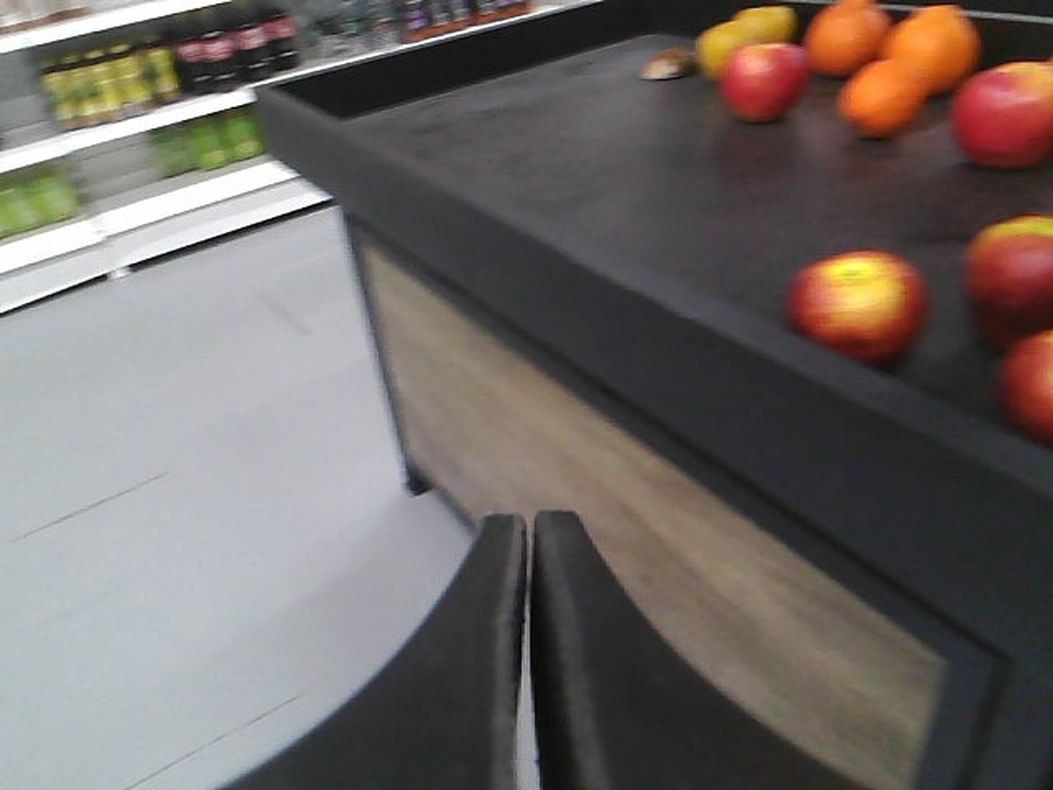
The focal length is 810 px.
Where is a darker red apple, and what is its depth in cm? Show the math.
Position in the image: (1004, 107)
Opposite edges: (1001, 66), (1001, 167)
Size in the image = 167 - 66 = 101 px
Actual size ~ 8.9 cm
Distance = focal length * actual size / size in the image = 810 * 8.9 / 101 = 71.4 cm
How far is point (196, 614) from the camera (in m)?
1.371
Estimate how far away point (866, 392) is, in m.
0.403
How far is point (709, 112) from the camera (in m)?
1.028
